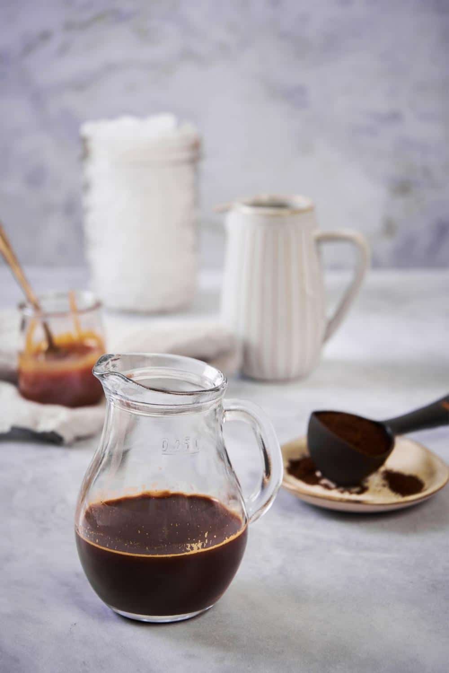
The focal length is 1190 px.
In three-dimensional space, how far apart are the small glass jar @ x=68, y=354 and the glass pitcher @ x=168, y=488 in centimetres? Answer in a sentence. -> The distance is about 27 centimeters.
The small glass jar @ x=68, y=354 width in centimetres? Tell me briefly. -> Just about 6 centimeters.
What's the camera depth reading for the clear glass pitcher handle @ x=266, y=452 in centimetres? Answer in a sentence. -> The camera is 63 centimeters from the clear glass pitcher handle @ x=266, y=452.
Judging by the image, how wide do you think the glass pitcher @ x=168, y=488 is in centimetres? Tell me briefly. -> roughly 10 centimeters
